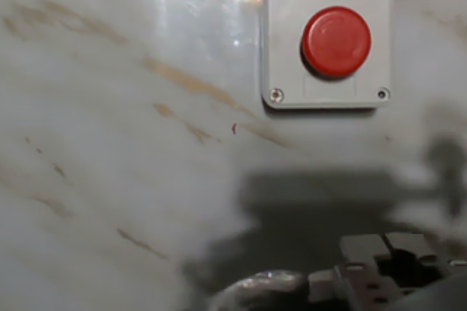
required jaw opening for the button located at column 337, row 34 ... 3cm
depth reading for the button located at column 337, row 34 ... 33cm
